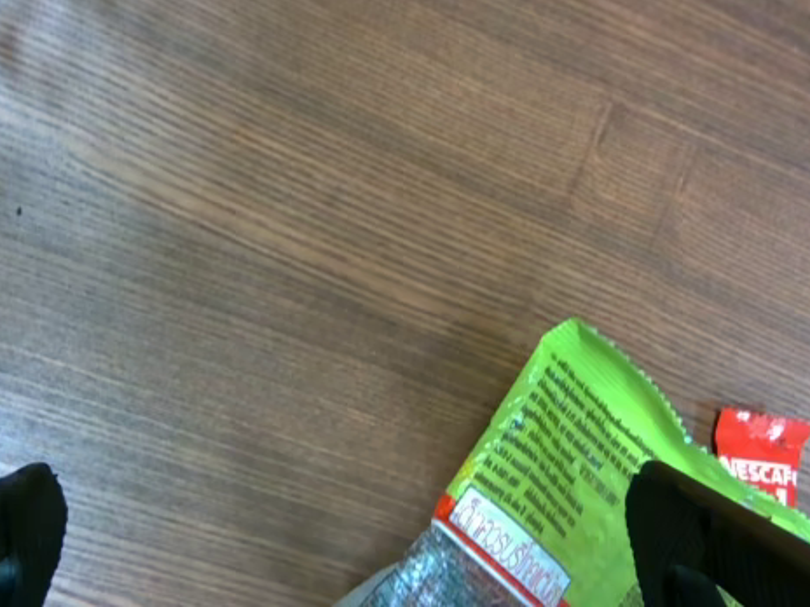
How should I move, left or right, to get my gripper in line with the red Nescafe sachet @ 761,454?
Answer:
right
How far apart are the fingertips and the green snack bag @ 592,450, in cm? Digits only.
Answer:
11.3
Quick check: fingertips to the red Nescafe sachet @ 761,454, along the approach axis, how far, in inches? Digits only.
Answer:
3.3
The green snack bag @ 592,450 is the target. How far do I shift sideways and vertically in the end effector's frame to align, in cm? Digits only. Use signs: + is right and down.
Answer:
[7.6, 4.9]
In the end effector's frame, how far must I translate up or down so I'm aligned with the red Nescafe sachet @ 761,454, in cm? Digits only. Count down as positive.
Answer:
6.8
